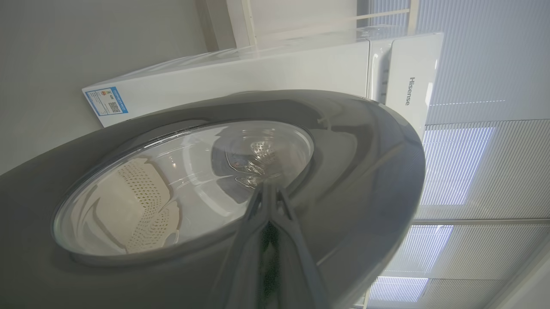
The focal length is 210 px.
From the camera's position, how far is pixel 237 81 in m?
0.392

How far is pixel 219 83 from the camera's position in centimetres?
40.1

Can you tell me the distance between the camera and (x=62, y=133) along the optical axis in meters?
0.425

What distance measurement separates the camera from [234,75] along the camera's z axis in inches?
15.18
